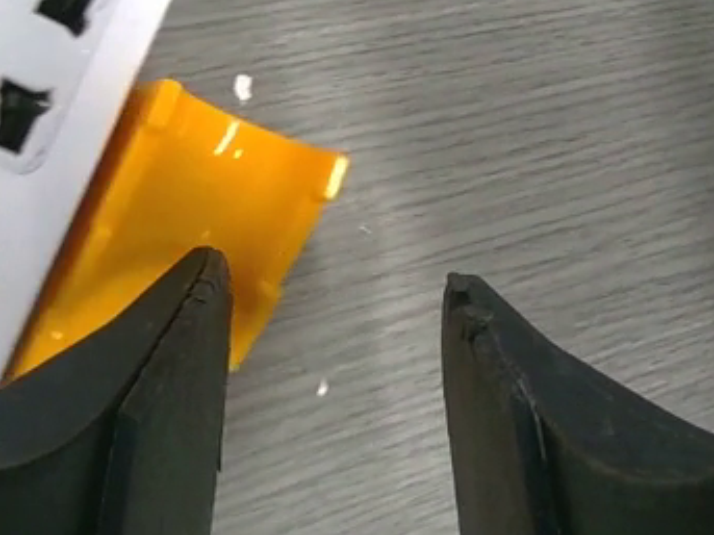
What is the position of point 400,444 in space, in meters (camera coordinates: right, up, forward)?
(0.009, -0.037, 0.195)

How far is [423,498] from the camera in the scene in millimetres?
200

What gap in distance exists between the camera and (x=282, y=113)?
0.17m

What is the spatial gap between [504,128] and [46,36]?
0.331 feet

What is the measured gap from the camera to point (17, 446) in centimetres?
7.5

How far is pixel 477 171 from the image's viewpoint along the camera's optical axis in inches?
7.58

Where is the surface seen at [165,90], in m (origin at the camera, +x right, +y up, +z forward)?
(-0.031, 0.028, 0.142)

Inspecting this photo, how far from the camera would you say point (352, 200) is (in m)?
0.18

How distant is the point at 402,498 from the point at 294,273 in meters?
0.06

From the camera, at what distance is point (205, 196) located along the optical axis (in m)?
0.15

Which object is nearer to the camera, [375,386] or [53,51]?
[53,51]

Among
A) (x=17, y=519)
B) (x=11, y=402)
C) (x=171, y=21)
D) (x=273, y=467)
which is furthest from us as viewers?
(x=273, y=467)

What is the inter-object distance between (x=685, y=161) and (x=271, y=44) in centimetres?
10.5

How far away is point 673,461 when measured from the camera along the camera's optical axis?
7.3 centimetres

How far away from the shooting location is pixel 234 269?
6.16 inches

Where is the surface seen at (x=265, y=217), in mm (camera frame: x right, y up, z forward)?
(-16, 9, 155)

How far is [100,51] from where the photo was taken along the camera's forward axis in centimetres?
13.1

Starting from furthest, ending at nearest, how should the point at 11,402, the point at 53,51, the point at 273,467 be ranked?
the point at 273,467 > the point at 53,51 > the point at 11,402

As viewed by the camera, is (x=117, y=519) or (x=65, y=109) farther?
(x=65, y=109)

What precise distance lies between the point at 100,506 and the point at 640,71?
172mm

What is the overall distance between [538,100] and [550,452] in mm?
131
